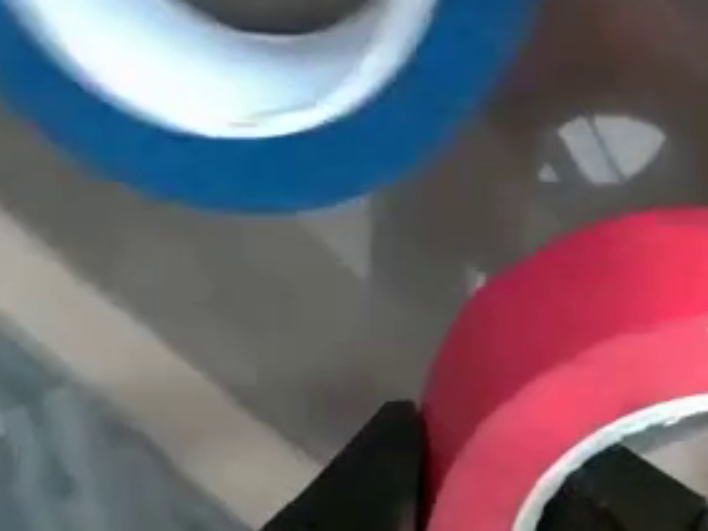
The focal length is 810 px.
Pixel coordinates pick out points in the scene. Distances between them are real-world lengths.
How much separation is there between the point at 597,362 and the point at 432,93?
0.104ft

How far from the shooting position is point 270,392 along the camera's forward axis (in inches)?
6.19

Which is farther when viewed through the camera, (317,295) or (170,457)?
(170,457)

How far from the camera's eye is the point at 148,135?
3.60 inches

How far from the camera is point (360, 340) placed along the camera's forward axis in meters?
0.147

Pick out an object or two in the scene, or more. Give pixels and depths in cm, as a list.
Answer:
- blue roll (218,13): 11.1 cm

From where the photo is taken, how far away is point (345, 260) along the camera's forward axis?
0.135 m

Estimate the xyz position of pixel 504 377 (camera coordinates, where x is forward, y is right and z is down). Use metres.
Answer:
(0.083, 0.016, 0.012)

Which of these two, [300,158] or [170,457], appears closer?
[300,158]

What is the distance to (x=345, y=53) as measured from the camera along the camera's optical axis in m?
0.094

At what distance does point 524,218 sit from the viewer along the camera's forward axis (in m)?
0.126

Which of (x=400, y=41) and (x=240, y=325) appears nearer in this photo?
(x=400, y=41)

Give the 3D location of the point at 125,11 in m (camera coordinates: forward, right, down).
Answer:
(0.098, -0.026, -0.030)

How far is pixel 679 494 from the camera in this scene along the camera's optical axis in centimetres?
7.3

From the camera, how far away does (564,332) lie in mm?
82

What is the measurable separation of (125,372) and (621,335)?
10.7 centimetres

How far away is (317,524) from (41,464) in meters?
0.127
